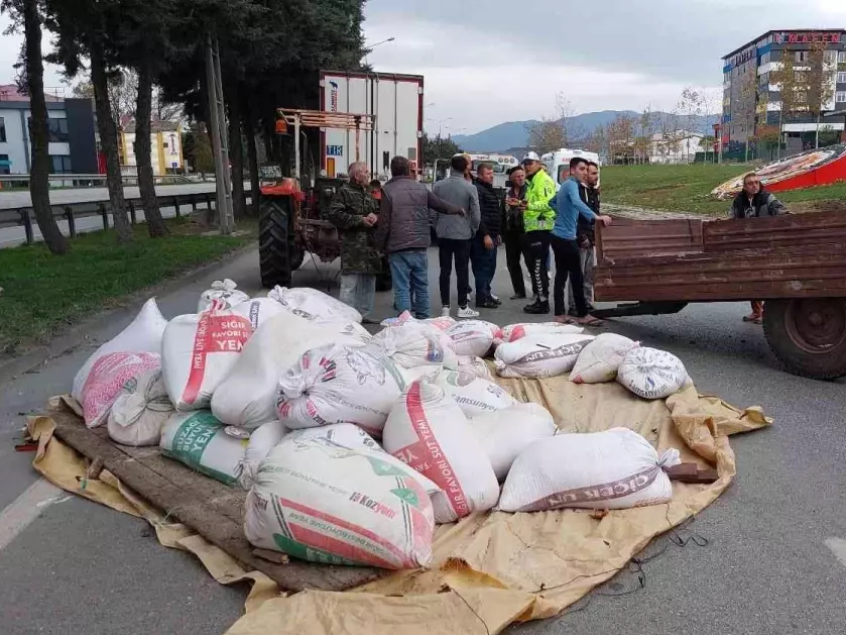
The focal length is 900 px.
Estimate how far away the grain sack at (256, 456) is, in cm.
438.7
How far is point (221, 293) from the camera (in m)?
6.109
